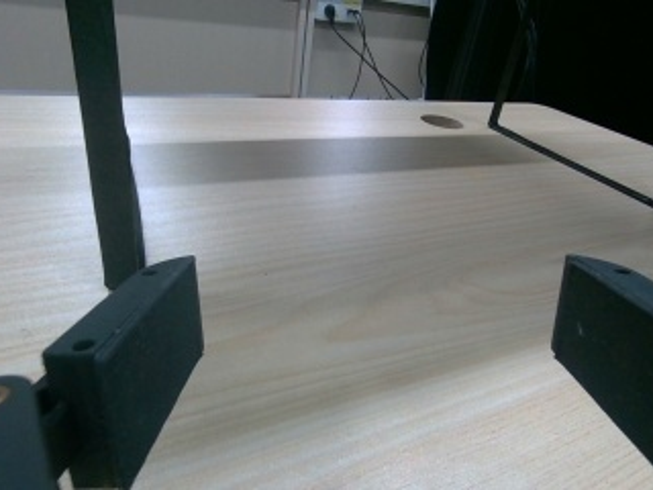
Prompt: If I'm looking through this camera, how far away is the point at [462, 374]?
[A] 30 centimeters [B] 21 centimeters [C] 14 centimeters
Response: B

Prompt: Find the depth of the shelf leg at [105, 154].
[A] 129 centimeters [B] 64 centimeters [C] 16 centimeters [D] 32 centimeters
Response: C

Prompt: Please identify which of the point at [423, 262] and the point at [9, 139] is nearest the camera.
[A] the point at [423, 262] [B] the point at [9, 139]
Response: A

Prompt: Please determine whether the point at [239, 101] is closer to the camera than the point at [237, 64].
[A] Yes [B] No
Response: A

